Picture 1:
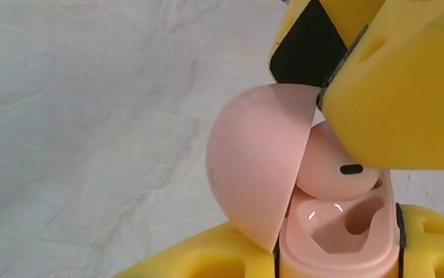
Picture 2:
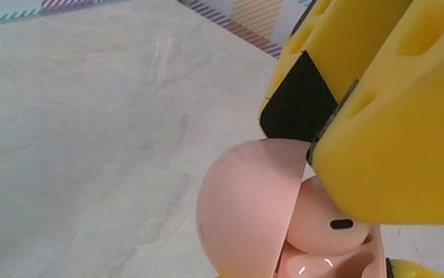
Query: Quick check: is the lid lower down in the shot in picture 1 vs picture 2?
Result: no
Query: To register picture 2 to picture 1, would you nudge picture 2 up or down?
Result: up
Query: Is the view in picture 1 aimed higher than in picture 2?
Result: no
